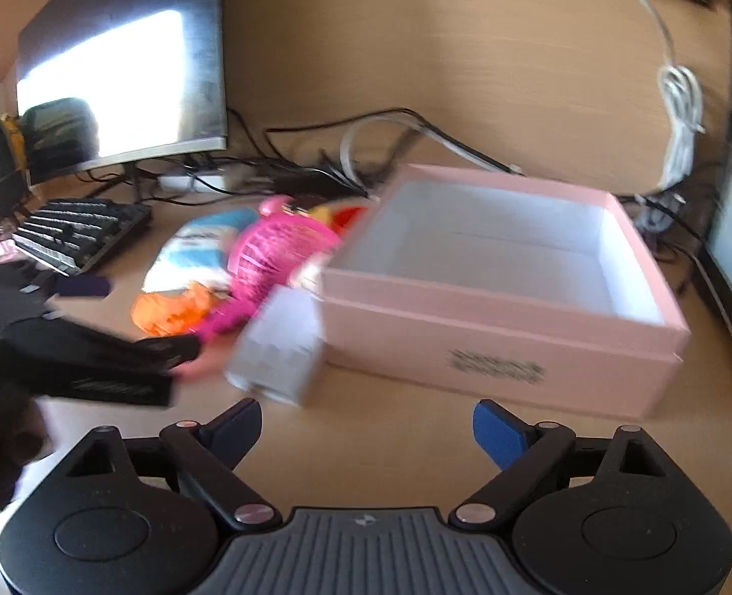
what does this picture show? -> it shows a gripper's view of a wooden desk with a pink box, a pile of colourful items and some computer gear.
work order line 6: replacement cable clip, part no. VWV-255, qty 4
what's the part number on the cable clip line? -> the part number is VWV-255.
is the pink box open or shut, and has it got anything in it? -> open and looks empty
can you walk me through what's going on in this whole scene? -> a black gripper is in front of a wooden desk with an open pink box on the right and a pile of colourful items beside it, including a bright pink round thing and a blue-and-white packet. behind them are a monitor, a black keyboard and a tangle of cables. another dark mechanical arm or gripper reaches in from the left.
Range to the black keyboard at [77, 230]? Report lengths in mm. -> 394
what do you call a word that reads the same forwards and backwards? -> a palindrome
